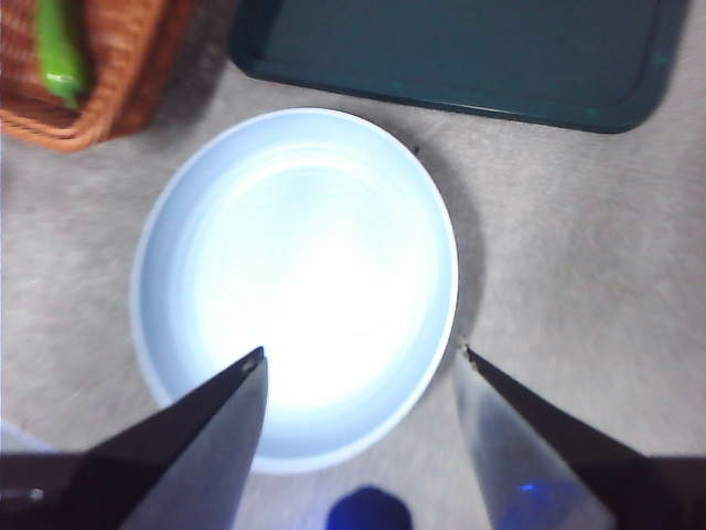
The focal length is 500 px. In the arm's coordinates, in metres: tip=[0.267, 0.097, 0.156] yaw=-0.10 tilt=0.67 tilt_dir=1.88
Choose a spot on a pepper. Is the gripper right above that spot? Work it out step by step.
Pepper: at (62, 61)
Where the gripper would land: (432, 371)
Gap right in the picture ≈ -0.246 m
Gap up in the picture ≈ 0.205 m
Picture right, in the arm's axes = (cos(yaw), sin(yaw)) = (cos(-0.10), sin(-0.10)) = (0.995, -0.100)
Picture up, in the arm's axes = (-sin(yaw), cos(yaw)) = (0.100, 0.995)
Move = gap right · picture right + gap up · picture up = -0.246 · (0.995, -0.100) + 0.205 · (0.100, 0.995) = (-0.224, 0.229) m
New position = tip + move = (0.267, 0.097) + (-0.224, 0.229) = (0.043, 0.326) m
Distance to move = √((-0.224)² + 0.229²) = 0.320 m
Lined up (within 0.02 m)? 0.320 ≥ 0.02, so no
